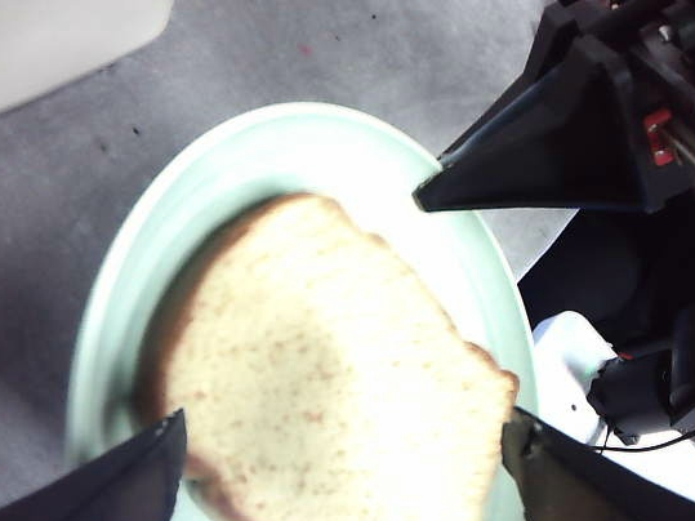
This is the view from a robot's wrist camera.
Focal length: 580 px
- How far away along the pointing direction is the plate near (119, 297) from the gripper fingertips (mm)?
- 19 millimetres.
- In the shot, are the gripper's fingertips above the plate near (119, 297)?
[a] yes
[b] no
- [b]
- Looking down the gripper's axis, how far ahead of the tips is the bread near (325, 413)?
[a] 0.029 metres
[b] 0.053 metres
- [a]
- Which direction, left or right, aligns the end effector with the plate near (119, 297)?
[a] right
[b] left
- [b]
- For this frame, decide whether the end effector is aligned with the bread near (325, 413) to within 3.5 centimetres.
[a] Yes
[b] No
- [a]
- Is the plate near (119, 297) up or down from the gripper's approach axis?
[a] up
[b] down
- [a]
